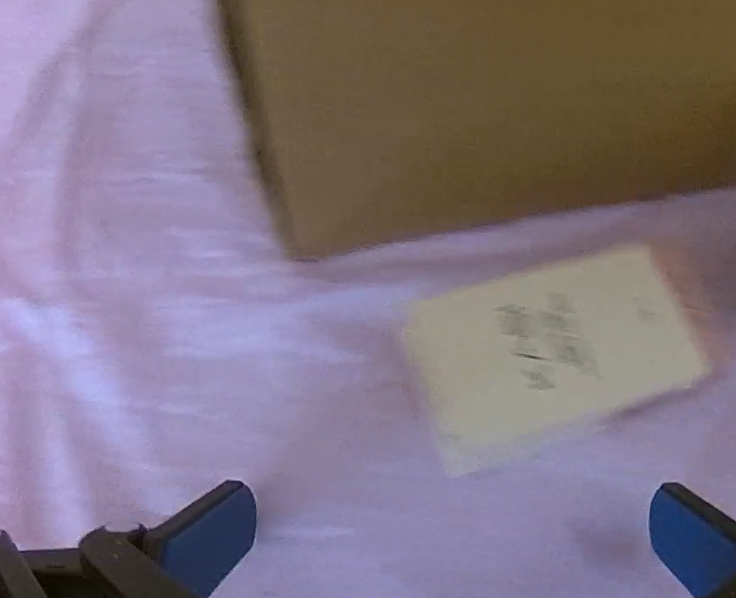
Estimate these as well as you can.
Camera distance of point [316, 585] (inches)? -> around 5.7 in
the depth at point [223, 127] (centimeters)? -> around 21.7 cm
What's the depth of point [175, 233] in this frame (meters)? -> around 0.196 m
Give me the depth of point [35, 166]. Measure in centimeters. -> around 21.2 cm
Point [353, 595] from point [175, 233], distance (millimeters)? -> around 121 mm
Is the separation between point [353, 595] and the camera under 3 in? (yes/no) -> no
